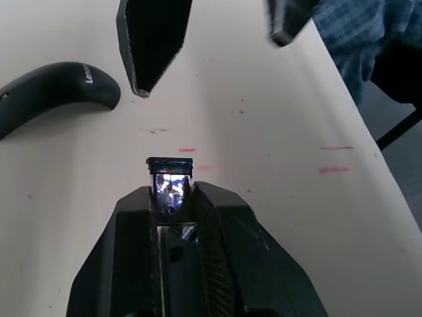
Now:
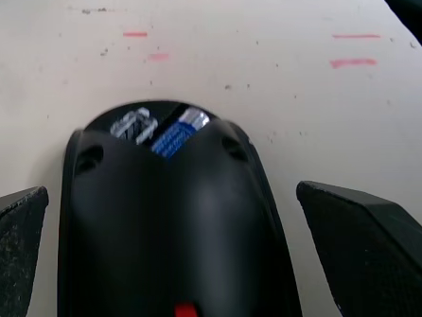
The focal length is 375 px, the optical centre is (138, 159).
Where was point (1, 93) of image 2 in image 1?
[105, 196]
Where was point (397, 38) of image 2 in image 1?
[366, 149]
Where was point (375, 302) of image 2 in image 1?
on the gripper
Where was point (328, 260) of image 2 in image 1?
on the gripper
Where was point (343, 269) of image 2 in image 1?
on the gripper
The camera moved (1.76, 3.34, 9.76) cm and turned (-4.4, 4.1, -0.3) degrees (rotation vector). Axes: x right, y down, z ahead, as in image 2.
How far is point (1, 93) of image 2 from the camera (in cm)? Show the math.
In image 1: (105, 196)
Lens distortion: small
Corrected for the turn = (105, 196) rotated by (4.4, -4.1, 0.3) degrees = (78, 167)
Disparity in x = 78 - 1 = 77 px
Pixels from centre = 78 - 138 = -60 px
Depth = (focal length * move right - pixels from centre * move ahead) / disparity = (375 * 1.76 - (-60) * 9.76) / 77 = (660 - (-585.6)) / 77 = 1245.6 / 77 = 16.2 cm
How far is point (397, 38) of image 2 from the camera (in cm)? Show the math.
In image 1: (366, 149)
Lens distortion: too large to triangulate
Depth by eye ~ 18.7 cm
